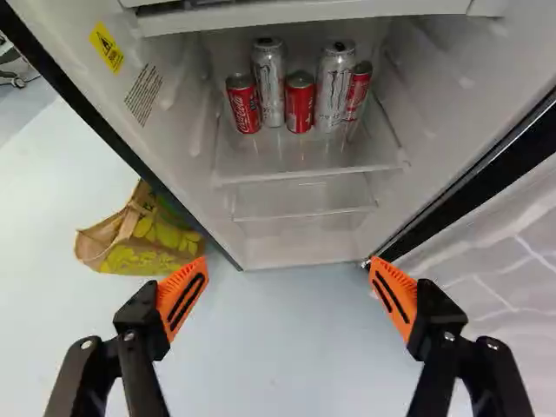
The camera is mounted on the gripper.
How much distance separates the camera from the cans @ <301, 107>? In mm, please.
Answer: 405
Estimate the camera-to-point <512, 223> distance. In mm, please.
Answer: 209
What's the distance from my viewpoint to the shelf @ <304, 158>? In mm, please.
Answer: 591
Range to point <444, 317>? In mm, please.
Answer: 110
